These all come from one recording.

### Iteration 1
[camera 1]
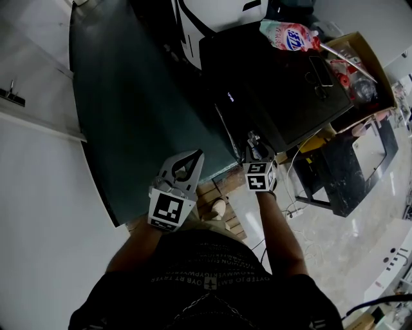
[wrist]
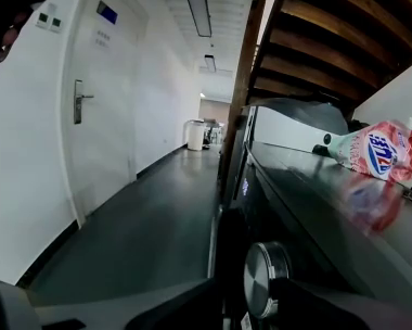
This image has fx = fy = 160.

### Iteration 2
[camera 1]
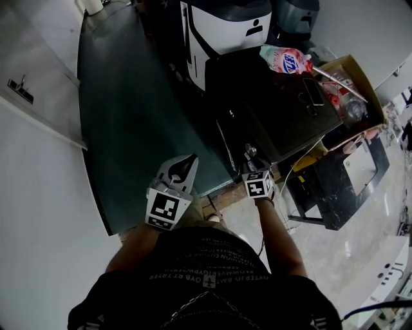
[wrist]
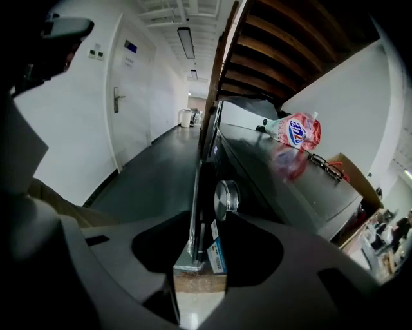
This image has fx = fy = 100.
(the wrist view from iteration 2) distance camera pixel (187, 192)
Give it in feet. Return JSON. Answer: {"result_ft": 3.9}
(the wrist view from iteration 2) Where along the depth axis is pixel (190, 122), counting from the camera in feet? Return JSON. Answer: {"result_ft": 16.9}
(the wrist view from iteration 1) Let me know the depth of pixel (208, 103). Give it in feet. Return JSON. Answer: {"result_ft": 19.9}
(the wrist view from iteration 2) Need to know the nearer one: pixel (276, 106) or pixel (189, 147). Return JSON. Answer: {"result": "pixel (276, 106)"}
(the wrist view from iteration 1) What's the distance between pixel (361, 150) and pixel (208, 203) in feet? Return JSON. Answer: {"result_ft": 5.6}
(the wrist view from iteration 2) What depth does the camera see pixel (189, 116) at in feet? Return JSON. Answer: {"result_ft": 14.5}
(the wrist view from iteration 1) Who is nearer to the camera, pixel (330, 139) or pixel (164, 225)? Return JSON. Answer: {"result": "pixel (330, 139)"}
